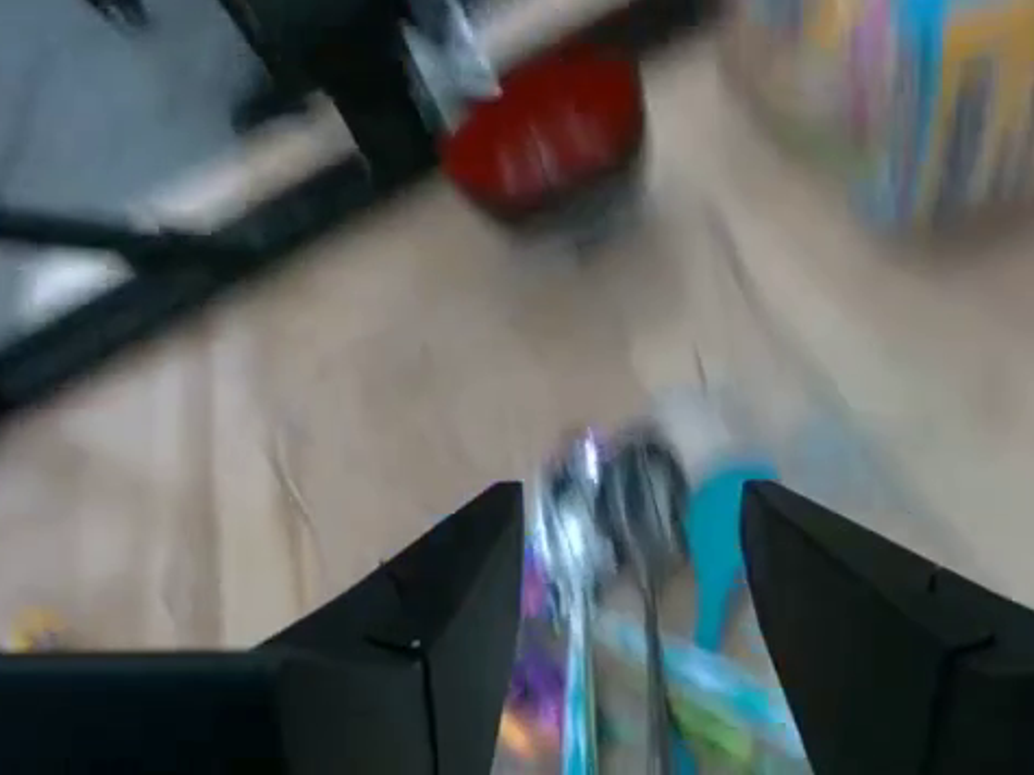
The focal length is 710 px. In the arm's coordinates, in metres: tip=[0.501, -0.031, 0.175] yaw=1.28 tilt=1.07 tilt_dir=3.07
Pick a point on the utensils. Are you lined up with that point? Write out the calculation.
Utensils: pixel (612, 534)
Going straight down, the gripper lands at: (787, 740)
Gap right in the image ≈ -0.049 m
Gap up in the image ≈ 0.072 m
Image right, in the arm's axes = (cos(yaw), sin(yaw)) = (cos(1.28), sin(1.28)) = (0.287, 0.958)
Image up, in the arm's axes = (-sin(yaw), cos(yaw)) = (-0.958, 0.287)
Move = gap right * image right + gap up * image up = -0.049 * (0.287, 0.958) + 0.072 * (-0.958, 0.287) = (-0.083, -0.026) m
Goal = tip + move = (0.501, -0.031) + (-0.083, -0.026) = (0.418, -0.057) m
Length of the move = sqrt((-0.083)^2 + (-0.026)^2) = 0.087 m
Lined up (within 0.02 m)? 0.087 >= 0.02, so no
